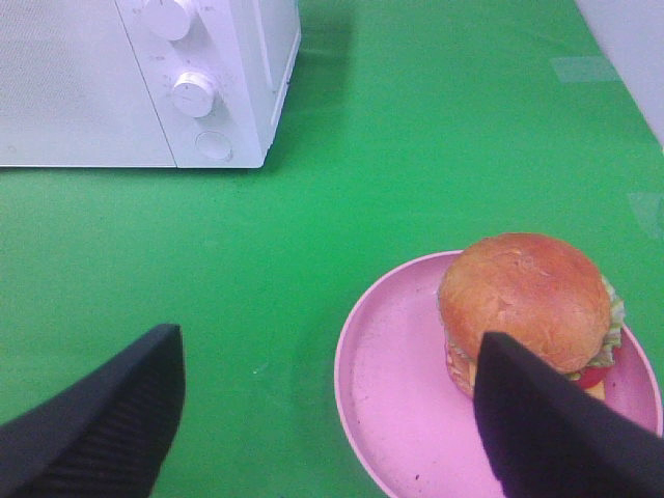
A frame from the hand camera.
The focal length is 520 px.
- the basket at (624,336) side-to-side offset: not visible
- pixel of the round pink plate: (399,385)
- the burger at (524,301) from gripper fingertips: 207 millimetres
